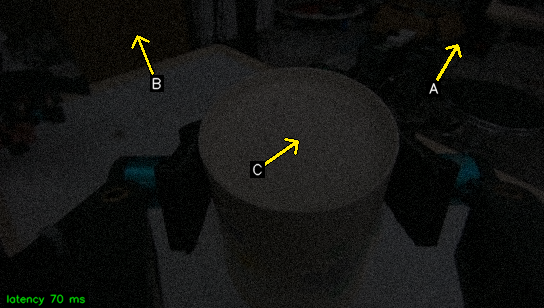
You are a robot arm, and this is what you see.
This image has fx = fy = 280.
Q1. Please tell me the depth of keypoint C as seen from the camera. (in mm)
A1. 84

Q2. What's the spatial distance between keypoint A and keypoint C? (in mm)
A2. 3039

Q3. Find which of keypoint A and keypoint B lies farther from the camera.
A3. keypoint A

